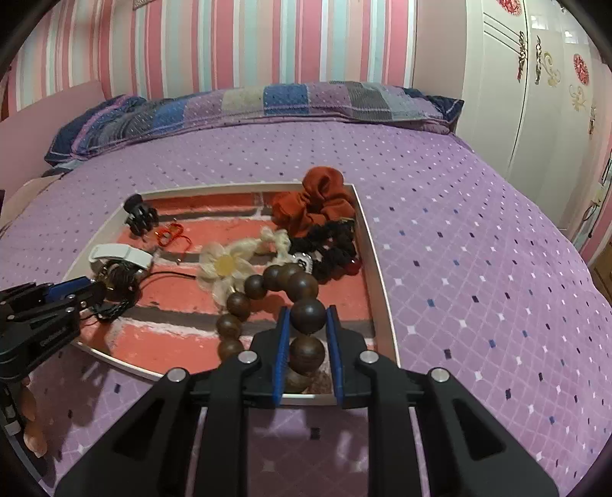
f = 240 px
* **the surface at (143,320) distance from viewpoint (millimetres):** 170
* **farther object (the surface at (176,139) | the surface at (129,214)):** surface at (176,139)
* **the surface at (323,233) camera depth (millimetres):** 226
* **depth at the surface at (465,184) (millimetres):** 392
